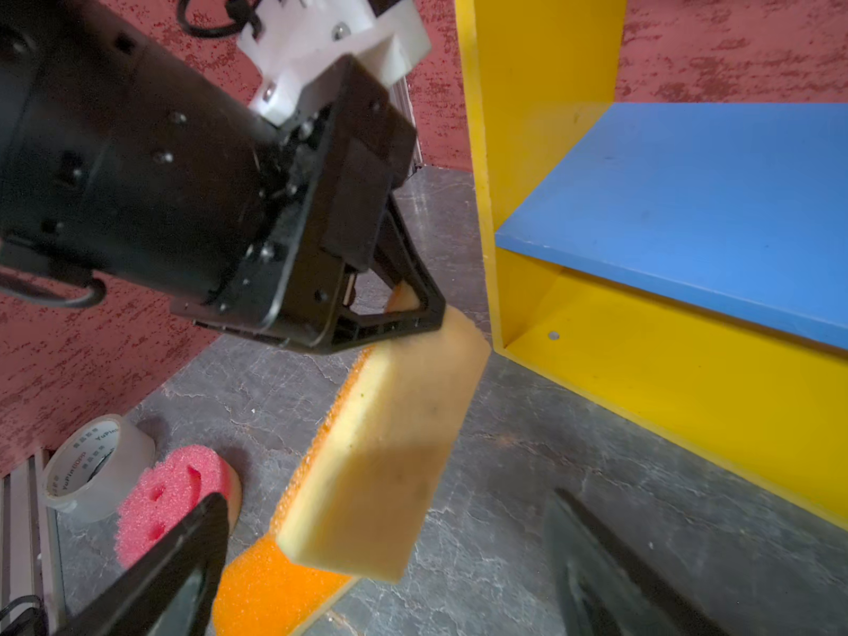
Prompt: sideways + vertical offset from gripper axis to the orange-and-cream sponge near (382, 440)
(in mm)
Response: right 3 millimetres / down 22 millimetres

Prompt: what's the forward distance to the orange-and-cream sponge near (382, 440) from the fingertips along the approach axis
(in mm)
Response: roughly 45 millimetres

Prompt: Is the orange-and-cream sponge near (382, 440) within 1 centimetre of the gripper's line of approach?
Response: no

